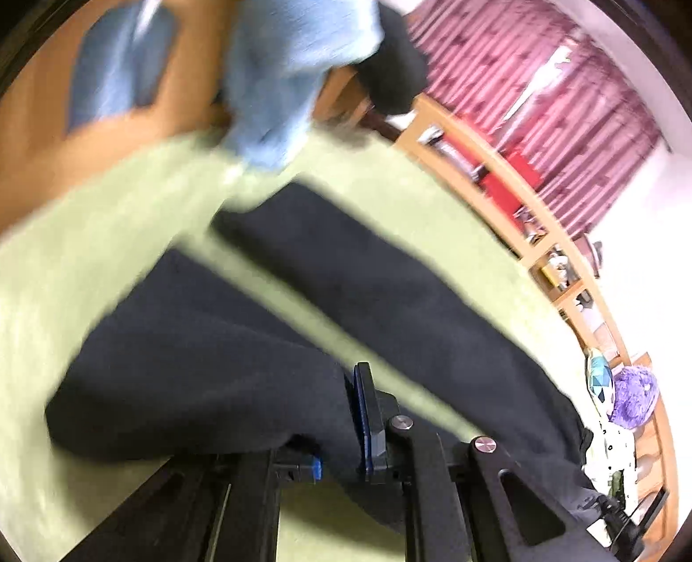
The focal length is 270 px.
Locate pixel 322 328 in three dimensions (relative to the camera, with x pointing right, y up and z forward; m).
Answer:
(-0.022, -0.044, 0.250)

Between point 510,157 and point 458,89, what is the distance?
0.668m

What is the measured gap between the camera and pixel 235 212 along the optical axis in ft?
0.795

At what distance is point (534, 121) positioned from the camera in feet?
4.919

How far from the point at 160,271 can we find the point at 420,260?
34.8 centimetres

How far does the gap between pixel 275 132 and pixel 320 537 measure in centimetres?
48.4

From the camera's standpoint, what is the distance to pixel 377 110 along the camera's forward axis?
61.3cm

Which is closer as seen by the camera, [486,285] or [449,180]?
[486,285]

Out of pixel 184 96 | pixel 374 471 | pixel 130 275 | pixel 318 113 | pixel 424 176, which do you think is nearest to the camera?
pixel 374 471

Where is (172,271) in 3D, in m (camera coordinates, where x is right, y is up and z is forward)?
(-0.121, 0.009, 0.164)

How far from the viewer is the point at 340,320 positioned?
0.834 ft

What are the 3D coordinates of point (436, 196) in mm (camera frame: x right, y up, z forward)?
(280, 267, 791)

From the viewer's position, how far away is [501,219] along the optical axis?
0.875 m

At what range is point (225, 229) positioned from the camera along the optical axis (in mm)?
240

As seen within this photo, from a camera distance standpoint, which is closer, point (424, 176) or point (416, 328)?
point (416, 328)

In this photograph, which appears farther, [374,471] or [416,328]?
[416,328]

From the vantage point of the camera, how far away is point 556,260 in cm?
147.6

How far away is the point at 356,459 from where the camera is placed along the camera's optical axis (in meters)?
0.065

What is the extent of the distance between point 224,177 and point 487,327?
1.520 ft

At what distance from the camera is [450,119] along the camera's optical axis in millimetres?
762

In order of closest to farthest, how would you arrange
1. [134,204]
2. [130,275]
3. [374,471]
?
[374,471] → [130,275] → [134,204]

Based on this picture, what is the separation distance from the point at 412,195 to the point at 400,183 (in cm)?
4.9

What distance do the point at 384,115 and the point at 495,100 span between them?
173.3cm
